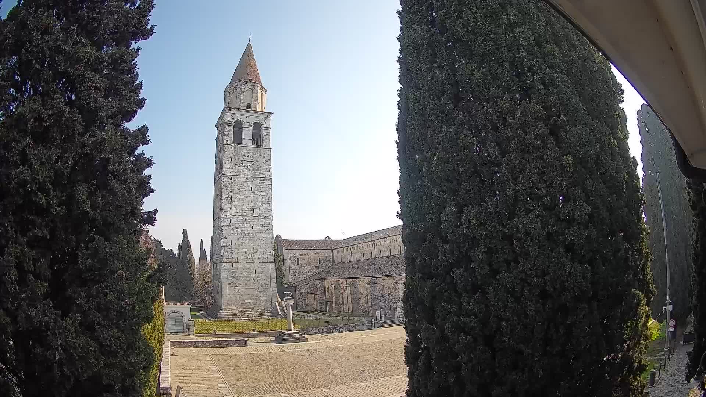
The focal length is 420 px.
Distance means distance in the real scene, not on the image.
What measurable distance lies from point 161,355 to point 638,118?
22018mm

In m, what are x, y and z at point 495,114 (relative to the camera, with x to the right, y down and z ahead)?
(1.75, -1.03, 5.13)

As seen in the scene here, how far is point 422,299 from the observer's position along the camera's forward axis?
5.44 m

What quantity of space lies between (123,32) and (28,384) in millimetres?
4224

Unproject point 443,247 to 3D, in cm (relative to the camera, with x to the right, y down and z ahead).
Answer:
(113, 61, 518)

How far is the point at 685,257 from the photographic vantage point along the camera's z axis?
56.3 ft

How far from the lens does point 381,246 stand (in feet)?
133

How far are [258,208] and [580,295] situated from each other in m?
31.3

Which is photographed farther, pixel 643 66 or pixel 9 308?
pixel 9 308

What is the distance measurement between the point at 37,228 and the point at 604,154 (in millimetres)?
6330

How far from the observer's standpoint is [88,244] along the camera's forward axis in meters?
4.50

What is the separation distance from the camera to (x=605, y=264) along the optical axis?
4754mm

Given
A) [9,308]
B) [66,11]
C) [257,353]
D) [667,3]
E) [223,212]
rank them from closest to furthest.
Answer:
[667,3] → [9,308] → [66,11] → [257,353] → [223,212]

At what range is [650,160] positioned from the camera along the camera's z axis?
1889cm

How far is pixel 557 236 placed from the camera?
4.73 metres

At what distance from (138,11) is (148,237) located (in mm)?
13013

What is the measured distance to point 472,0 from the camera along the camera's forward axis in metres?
5.63

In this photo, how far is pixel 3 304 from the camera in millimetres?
3998

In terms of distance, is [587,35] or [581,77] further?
[581,77]

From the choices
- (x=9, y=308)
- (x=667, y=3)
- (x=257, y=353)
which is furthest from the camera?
(x=257, y=353)

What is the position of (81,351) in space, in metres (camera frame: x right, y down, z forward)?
(-2.78, 1.56, 4.25)

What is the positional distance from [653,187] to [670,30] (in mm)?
21119

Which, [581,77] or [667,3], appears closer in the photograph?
[667,3]
